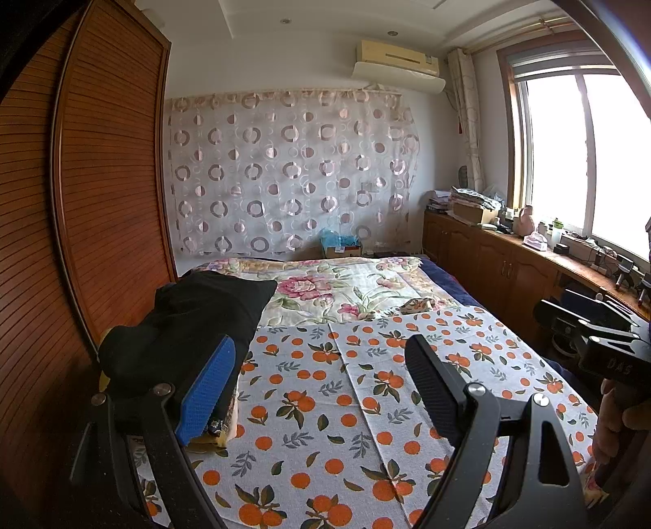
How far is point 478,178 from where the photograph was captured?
1746 millimetres

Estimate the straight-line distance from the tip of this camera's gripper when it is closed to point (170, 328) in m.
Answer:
0.210

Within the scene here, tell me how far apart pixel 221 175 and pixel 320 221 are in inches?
36.27

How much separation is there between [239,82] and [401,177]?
162.9 centimetres

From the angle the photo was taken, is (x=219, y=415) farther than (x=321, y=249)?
No

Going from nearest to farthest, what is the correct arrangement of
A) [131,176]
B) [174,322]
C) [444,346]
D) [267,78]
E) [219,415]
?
1. [219,415]
2. [174,322]
3. [444,346]
4. [131,176]
5. [267,78]

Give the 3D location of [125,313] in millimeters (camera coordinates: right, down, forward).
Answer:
(-707, 145, 714)

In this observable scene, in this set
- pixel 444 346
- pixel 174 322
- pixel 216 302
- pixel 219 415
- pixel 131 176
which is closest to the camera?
pixel 219 415

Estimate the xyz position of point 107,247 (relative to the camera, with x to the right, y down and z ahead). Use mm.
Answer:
(-716, -88, 625)

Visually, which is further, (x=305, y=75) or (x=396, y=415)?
(x=305, y=75)

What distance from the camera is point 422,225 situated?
7.261 ft

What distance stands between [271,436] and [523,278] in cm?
154.7

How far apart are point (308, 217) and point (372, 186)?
0.613 m

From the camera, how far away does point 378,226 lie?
7.055 feet

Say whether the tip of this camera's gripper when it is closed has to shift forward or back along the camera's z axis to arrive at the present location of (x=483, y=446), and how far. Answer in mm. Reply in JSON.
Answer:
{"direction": "back", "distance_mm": 86}

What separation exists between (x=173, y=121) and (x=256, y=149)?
2.619 feet

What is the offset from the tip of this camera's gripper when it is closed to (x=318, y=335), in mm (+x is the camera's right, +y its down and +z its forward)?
(-1, 76, 311)

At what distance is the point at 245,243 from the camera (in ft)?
6.746

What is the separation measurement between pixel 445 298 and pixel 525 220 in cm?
95.9

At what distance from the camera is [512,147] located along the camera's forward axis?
134.6 cm

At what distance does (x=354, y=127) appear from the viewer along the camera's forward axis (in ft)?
5.980

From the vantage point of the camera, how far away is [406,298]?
3.556 feet

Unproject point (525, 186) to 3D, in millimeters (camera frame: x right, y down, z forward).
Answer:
(1628, -685, 1382)

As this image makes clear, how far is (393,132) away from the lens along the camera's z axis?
1.863 meters

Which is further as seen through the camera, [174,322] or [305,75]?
[305,75]

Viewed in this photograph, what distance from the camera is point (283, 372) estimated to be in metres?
0.352

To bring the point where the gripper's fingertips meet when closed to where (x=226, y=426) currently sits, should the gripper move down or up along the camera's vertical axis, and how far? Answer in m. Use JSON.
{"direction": "down", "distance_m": 0.135}
